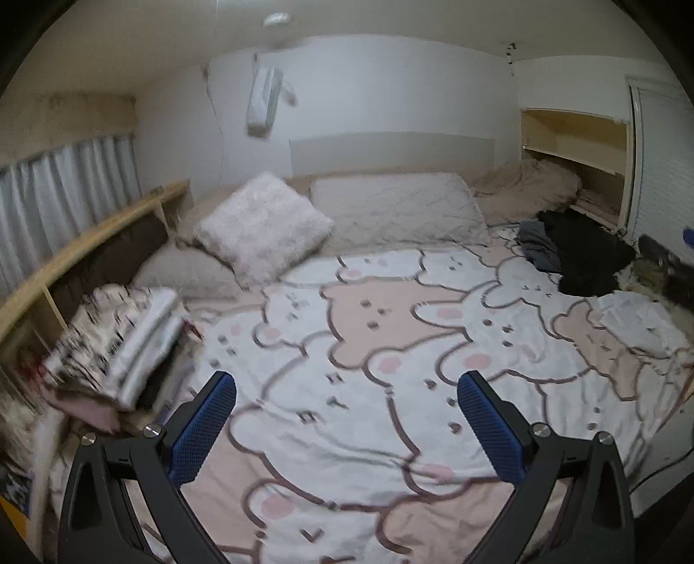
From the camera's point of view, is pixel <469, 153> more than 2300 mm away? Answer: no
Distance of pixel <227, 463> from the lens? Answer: I'd say 329 mm.
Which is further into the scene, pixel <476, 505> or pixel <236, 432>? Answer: Probably pixel <236, 432>.
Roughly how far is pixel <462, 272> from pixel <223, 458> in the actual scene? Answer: Around 760 mm, point to point.
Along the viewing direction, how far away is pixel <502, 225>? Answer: Looks like 980 mm.
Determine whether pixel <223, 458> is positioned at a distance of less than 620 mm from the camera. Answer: yes
